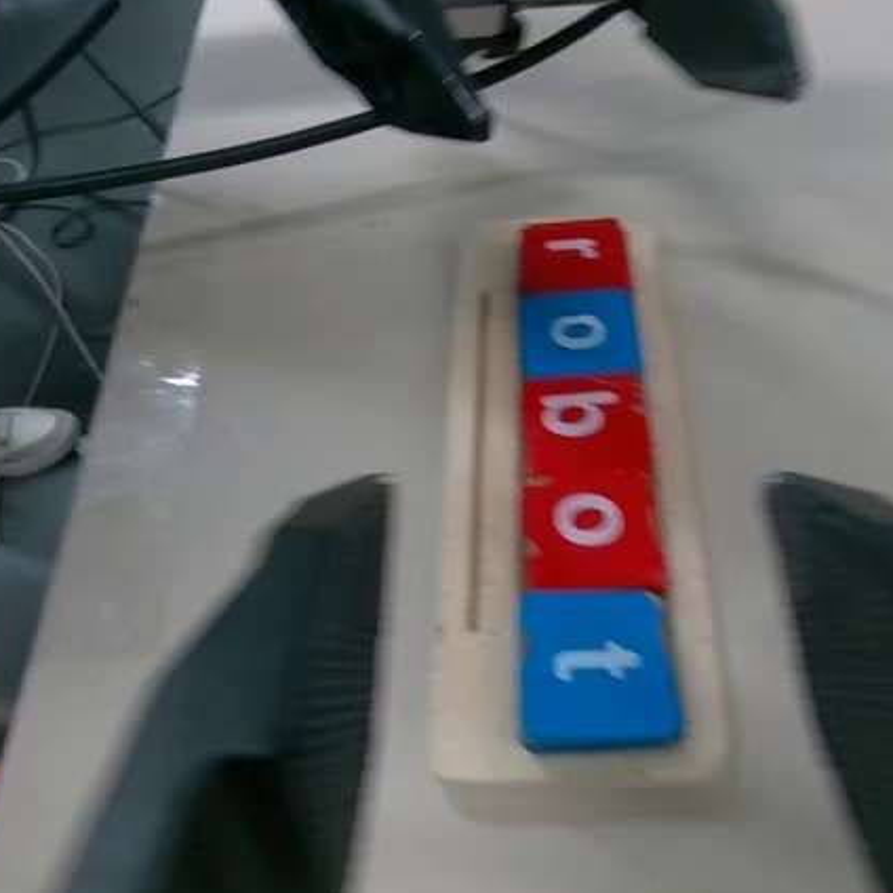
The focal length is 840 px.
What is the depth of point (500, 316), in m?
0.240
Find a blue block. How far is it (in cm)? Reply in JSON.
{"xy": [597, 689], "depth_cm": 16.8}
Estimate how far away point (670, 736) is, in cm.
16.1
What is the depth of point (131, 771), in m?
0.062
